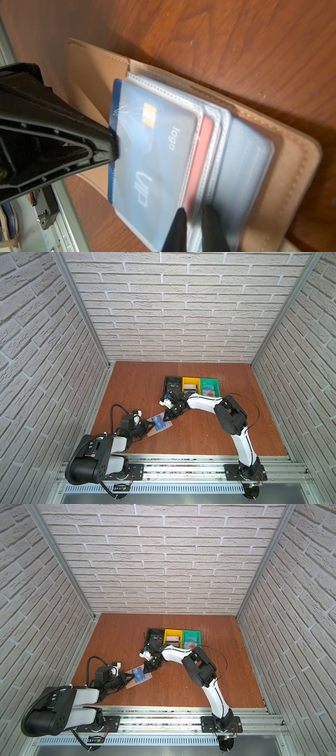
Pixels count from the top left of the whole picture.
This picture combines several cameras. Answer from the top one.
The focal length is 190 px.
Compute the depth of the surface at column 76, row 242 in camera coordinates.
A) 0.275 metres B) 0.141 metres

A

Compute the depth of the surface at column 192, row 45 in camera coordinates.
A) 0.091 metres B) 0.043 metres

A

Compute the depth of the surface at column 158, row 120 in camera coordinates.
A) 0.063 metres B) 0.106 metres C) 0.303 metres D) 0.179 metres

B

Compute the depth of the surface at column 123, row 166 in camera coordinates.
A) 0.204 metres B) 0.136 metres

B

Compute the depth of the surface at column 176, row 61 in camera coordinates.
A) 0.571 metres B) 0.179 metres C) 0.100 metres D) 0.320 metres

C

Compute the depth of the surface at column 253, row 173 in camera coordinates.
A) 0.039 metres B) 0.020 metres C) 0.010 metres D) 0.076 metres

D

